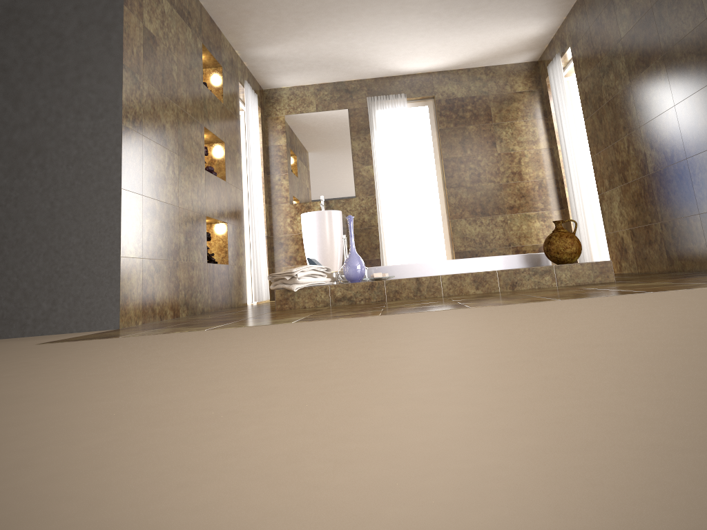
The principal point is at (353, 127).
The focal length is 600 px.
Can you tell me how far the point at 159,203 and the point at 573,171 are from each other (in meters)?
4.19

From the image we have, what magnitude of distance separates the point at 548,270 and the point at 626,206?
1.78 m

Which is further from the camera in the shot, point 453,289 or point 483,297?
point 453,289

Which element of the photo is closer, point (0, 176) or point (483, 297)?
point (483, 297)

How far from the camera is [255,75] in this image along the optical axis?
6.82m

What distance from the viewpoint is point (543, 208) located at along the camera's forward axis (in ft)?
22.1

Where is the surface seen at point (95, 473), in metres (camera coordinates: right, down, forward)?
(-0.21, 0.28, 0.48)

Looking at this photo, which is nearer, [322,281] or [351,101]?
[322,281]

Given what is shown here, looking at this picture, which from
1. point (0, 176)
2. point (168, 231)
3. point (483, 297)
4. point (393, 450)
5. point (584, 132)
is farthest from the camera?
point (584, 132)

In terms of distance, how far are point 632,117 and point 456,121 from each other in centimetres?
261

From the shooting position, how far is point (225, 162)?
5277mm

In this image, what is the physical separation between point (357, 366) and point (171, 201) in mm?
3165

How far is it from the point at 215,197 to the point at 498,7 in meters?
3.10

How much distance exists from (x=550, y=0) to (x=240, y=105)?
3.49 meters

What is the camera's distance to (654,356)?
2.65 feet

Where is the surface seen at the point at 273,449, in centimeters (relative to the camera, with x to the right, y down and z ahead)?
(-7, 27, 51)

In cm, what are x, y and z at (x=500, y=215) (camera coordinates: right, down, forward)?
(166, 99, 674)

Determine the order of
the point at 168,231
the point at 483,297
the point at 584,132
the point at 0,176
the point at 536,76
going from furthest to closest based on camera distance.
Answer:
the point at 536,76 > the point at 584,132 > the point at 168,231 > the point at 0,176 > the point at 483,297

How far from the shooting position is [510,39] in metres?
6.42

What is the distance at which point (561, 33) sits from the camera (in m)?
6.14

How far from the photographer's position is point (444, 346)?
3.70 ft

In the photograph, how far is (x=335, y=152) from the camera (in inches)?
278

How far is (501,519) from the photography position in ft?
1.07
